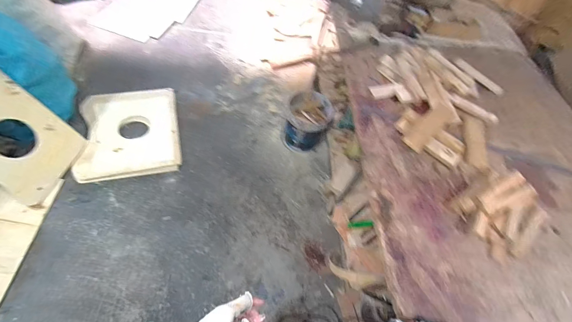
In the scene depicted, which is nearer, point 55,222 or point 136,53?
point 55,222

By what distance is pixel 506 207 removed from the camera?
2.691 feet

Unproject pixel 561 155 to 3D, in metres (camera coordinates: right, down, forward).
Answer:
(1.044, -0.020, 1.005)

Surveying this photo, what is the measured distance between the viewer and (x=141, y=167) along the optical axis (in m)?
1.523

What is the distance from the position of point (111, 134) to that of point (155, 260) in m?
0.787

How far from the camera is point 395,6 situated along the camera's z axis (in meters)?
1.461

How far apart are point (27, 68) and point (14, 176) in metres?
0.511

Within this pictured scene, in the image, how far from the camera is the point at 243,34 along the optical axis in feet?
6.895

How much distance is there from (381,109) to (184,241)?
113.0 cm

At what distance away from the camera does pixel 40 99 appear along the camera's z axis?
4.448ft

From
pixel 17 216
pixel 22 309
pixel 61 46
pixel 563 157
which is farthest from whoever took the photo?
pixel 61 46

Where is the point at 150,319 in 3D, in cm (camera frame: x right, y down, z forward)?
(-60.4, 70.8, 118.3)

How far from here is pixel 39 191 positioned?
131.2cm

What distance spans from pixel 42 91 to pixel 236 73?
1.096m

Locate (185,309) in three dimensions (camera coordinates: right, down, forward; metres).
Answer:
(-0.461, 0.681, 1.221)

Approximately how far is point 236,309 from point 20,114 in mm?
1468

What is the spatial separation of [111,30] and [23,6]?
22.47 inches

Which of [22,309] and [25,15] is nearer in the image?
[22,309]

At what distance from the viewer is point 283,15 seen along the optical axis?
7.321 feet

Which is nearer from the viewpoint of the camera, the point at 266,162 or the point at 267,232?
the point at 267,232

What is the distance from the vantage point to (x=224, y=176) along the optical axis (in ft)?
5.114

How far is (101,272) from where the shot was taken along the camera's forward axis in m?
1.244

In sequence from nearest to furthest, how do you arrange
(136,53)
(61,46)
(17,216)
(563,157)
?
(563,157), (17,216), (61,46), (136,53)
